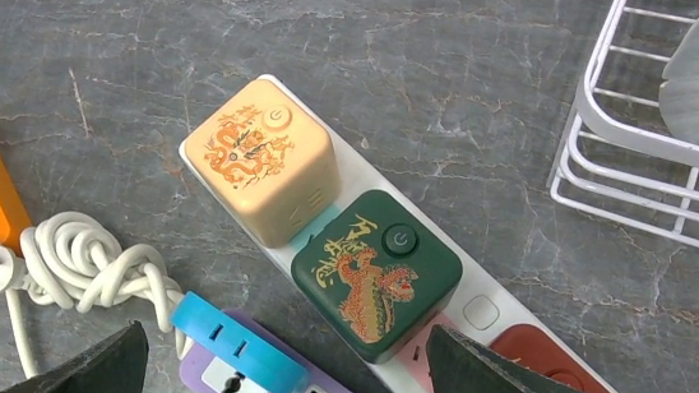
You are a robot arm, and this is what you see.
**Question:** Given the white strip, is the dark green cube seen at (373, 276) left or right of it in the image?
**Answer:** left

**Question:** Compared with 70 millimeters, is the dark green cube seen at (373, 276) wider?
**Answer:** no

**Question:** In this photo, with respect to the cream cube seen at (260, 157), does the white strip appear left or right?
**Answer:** right

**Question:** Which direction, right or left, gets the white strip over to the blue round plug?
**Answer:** left

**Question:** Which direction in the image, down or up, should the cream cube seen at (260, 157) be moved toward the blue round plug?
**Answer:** down

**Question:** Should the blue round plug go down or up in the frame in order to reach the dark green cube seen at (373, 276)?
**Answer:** up

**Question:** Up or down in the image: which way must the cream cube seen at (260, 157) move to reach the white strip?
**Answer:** down

